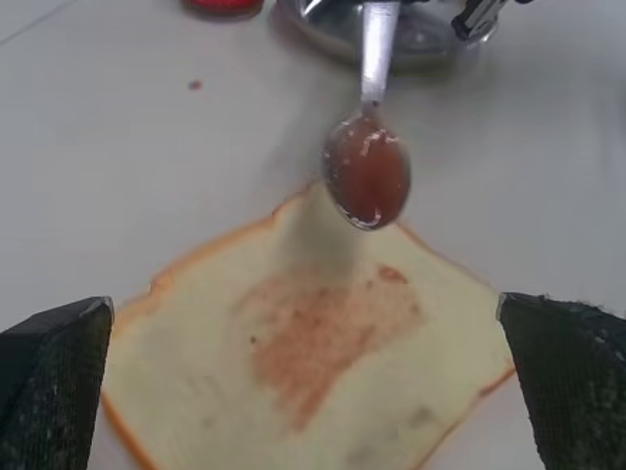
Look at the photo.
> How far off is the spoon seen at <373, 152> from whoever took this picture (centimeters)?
18.1 centimeters
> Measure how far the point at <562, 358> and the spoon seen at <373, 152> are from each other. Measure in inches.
4.2 inches
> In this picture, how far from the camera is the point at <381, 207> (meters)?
0.181 meters
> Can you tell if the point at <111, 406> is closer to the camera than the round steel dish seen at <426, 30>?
yes
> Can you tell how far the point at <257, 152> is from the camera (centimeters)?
28.3 centimeters
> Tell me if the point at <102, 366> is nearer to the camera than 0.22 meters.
yes
